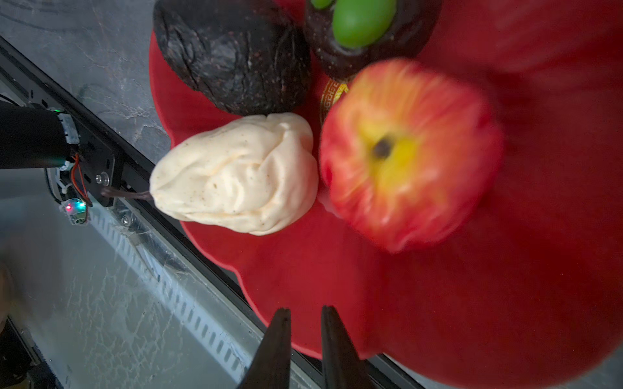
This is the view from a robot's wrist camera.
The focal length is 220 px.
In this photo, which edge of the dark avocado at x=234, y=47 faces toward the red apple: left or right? right
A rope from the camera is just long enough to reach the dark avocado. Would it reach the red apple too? yes
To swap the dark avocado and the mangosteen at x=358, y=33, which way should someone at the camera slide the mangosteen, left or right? left
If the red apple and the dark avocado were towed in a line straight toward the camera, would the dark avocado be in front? no
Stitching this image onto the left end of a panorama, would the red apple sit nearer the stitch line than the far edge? yes
